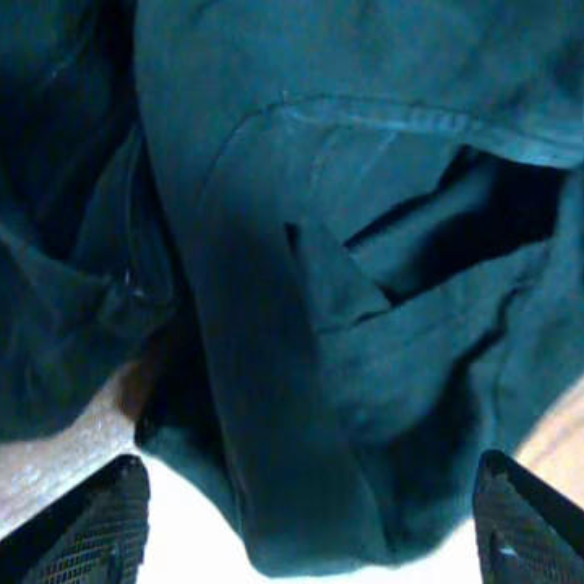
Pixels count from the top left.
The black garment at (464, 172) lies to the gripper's right.
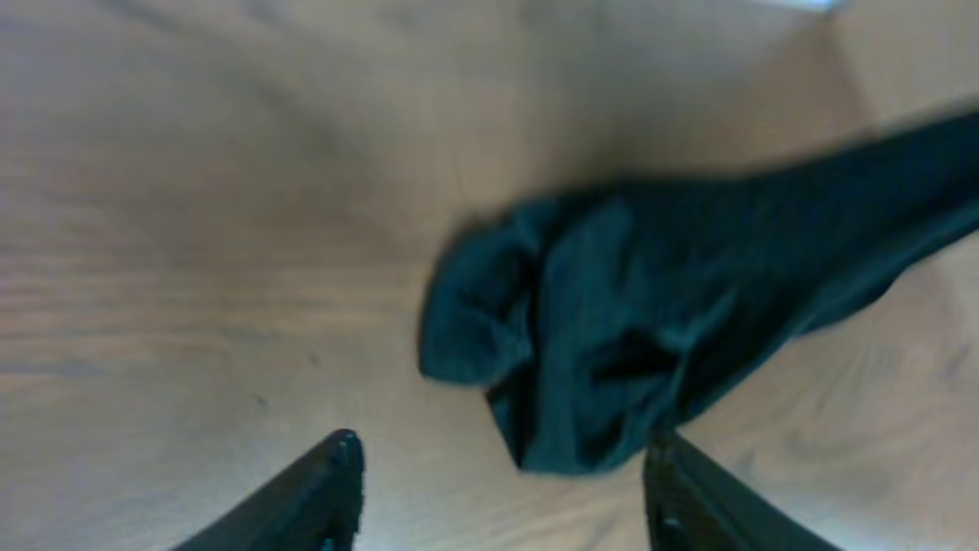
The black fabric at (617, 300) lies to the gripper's right.
